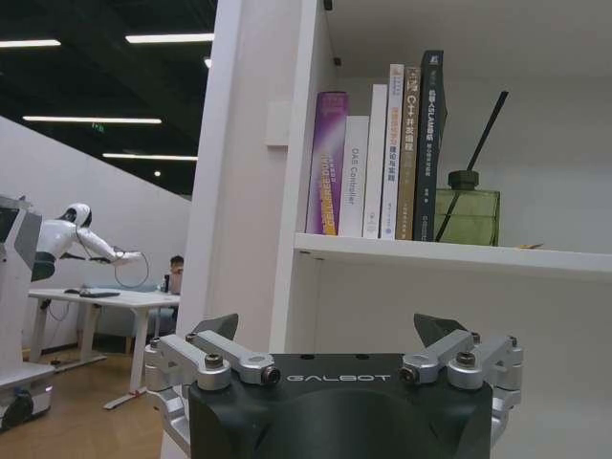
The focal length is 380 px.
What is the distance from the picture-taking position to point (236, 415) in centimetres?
11.4

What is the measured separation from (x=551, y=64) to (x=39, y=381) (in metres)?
2.87

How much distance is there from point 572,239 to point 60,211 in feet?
13.90

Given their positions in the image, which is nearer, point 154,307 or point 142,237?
point 154,307

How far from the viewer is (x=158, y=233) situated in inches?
201.42

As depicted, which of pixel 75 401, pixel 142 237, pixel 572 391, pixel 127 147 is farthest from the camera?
pixel 127 147

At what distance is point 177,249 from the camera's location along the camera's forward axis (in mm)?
5468

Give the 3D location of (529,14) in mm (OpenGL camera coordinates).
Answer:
(298, 291, -492)

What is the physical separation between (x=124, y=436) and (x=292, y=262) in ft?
7.42

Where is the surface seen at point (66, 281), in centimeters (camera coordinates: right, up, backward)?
(-233.3, -46.8, -366.1)

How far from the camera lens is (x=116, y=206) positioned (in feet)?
14.49

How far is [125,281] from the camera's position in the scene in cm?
428.7

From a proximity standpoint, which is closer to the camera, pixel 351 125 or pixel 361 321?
pixel 351 125

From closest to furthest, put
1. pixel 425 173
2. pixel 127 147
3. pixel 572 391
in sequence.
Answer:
pixel 425 173 < pixel 572 391 < pixel 127 147

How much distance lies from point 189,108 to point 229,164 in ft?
17.70

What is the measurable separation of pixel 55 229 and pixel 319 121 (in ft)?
8.28

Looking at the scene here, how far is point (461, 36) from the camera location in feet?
1.79

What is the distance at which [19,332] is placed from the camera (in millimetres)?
2146

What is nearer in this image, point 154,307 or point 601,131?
point 601,131

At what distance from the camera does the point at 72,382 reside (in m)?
2.89

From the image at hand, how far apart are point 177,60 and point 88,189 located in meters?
2.17

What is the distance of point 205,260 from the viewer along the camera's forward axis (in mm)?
693

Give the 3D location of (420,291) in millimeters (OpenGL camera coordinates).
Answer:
(192, -95, -622)
